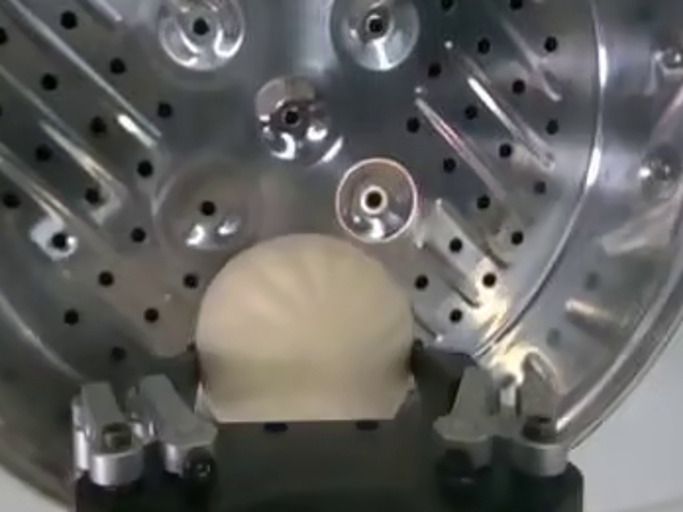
Query: Say whether the point at column 670, row 454 is located less than 9.9 in from the camera that shot this.
1) Yes 2) No
Result: 2)
Query: Say whether the point at column 364, row 189 is located less than 5 in from the camera that shot this.
1) No 2) Yes
Result: 1)
Query: Say whether the point at column 627, row 257 is located less than 20 in from the camera that shot this.
1) No 2) Yes
Result: 2)
Query: Say whether the point at column 24, row 446 is located less than 4 in from the camera that shot this.
1) Yes 2) No
Result: 2)
Query: Say whether the point at column 177, row 69 is located less than 4 in from the camera that shot this.
1) No 2) Yes
Result: 1)
Query: Say whether the point at column 232, row 159 is located less than 4 in from the camera that shot this.
1) Yes 2) No
Result: 2)
Query: How distant is the point at column 670, row 454 from the point at column 585, row 122?
1) 14.8 in 2) 26.4 in
Result: 1)
